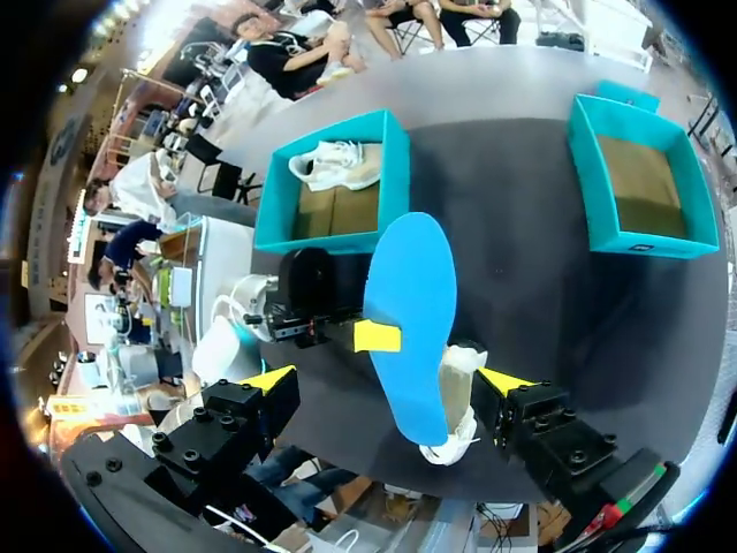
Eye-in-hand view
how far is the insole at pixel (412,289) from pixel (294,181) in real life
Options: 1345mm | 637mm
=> 637mm
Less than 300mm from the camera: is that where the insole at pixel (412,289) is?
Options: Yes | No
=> Yes
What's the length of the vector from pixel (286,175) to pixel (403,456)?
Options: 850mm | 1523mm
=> 850mm
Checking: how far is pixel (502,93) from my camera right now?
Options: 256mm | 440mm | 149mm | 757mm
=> 440mm
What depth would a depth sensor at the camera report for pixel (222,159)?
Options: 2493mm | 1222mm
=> 1222mm
